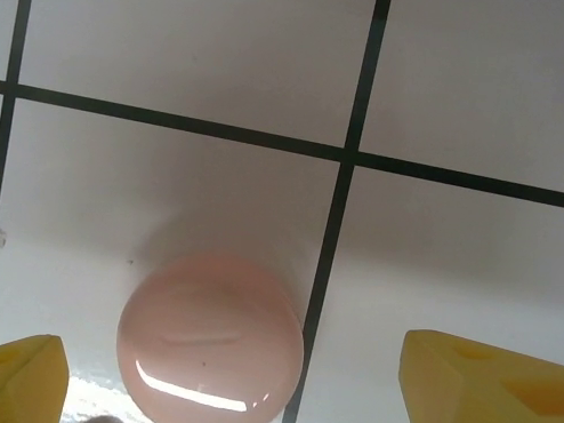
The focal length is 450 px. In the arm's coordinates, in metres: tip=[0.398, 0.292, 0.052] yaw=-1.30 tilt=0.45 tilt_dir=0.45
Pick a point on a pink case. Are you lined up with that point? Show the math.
Pink case: at (209, 348)
Spot straight below the gripper: (238, 328)
Gap right in the picture: about -0.007 m
Gap up in the picture: about -0.005 m
Picture right, in the arm's axes = (cos(yaw), sin(yaw)) = (cos(-1.30), sin(-1.30)) = (0.267, -0.964)
Picture up, in the arm's axes = (-sin(yaw), cos(yaw)) = (0.964, 0.267)
Move = gap right * picture right + gap up * picture up = -0.007 * (0.267, -0.964) + (-0.005) * (0.964, 0.267) = (-0.007, 0.005) m
New position = tip + move = (0.398, 0.292) + (-0.007, 0.005) = (0.391, 0.297) m
Distance to move = sqrt((-0.007)^2 + 0.005^2) = 0.009 m
Lined up (within 0.02 m)? 0.009 < 0.02, so yes
